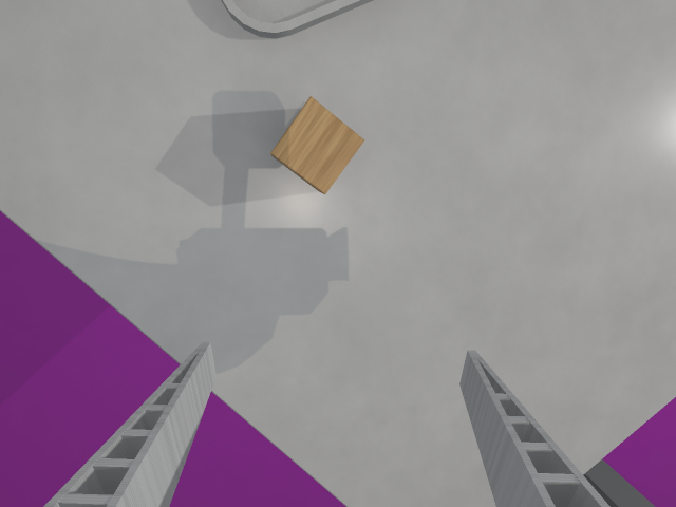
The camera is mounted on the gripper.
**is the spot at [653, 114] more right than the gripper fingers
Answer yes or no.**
yes

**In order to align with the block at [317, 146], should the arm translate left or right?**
left

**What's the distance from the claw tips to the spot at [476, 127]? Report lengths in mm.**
approximately 255 millimeters

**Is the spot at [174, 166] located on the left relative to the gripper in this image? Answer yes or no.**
yes

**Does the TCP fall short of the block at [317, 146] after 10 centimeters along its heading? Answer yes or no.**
yes

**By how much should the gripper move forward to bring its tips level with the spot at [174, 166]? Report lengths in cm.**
approximately 18.3 centimeters

